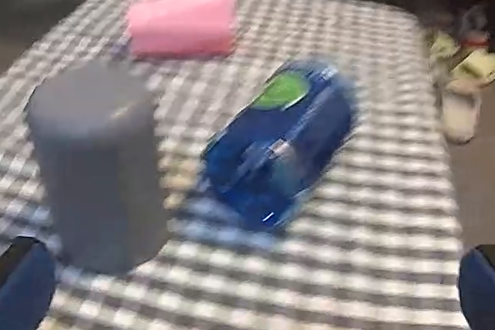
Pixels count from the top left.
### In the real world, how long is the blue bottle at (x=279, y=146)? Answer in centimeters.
11

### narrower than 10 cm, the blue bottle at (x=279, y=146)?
yep

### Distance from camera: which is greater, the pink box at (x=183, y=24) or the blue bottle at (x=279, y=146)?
pink box

